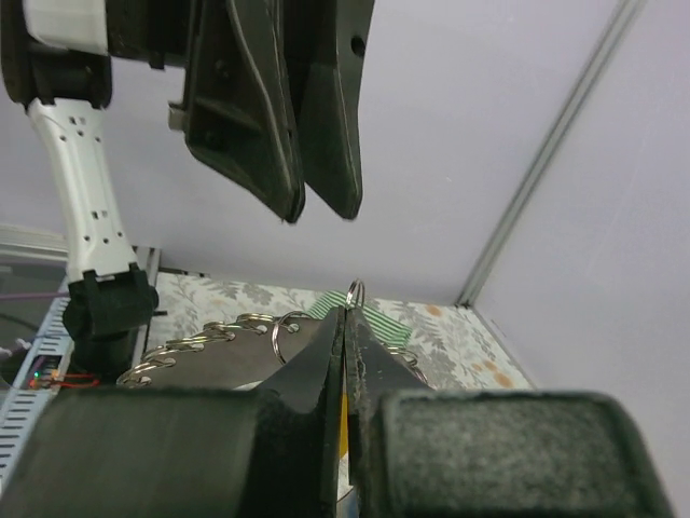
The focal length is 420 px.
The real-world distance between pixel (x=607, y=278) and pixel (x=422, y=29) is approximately 21.5 inches.
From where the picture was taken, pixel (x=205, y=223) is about 31.5 inches away.
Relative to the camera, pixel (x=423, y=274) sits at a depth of 39.8 inches.
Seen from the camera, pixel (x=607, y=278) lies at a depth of 29.5 inches.
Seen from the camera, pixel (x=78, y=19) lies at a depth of 13.7 inches.
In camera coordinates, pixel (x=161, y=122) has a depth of 26.9 inches.
